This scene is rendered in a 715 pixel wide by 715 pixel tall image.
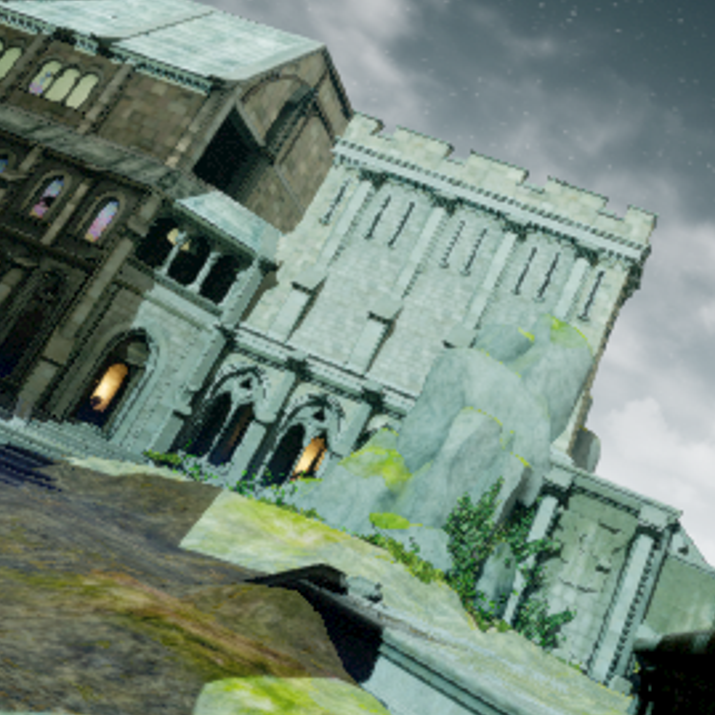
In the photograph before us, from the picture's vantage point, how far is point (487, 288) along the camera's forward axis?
33.1 m

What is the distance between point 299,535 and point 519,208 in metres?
16.5

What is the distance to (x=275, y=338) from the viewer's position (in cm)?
3401

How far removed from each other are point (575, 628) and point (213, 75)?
82.2 feet

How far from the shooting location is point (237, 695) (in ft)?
32.7

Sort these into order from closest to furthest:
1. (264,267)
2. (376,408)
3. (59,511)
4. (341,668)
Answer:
1. (341,668)
2. (59,511)
3. (376,408)
4. (264,267)

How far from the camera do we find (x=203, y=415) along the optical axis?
3435 centimetres

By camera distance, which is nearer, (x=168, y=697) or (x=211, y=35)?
(x=168, y=697)

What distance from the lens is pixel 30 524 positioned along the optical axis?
16.8m

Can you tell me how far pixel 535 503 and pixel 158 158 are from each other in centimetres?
1995

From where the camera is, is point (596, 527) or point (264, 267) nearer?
point (596, 527)

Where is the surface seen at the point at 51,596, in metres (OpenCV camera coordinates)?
(-3.73, 2.99, 12.32)

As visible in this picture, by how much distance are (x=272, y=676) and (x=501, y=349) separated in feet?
70.7

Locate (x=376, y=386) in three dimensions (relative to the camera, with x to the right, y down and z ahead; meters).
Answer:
(0.97, 0.97, 32.15)

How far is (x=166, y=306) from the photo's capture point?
1328 inches

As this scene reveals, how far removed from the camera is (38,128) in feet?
119

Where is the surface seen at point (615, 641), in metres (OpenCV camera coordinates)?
(8.56, 9.19, 27.53)

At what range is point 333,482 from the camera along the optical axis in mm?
30171

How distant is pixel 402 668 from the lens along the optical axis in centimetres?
1199

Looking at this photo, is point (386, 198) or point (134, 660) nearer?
point (134, 660)

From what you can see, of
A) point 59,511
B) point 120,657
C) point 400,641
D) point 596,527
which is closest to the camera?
point 120,657

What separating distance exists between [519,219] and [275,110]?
13.0 metres

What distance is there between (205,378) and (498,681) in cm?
2357
